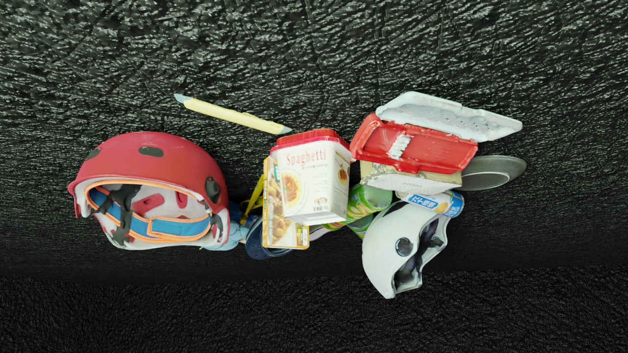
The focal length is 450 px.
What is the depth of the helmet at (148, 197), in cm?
66.2
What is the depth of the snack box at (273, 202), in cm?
75.9
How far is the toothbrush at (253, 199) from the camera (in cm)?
92.3
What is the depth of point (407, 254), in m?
0.963
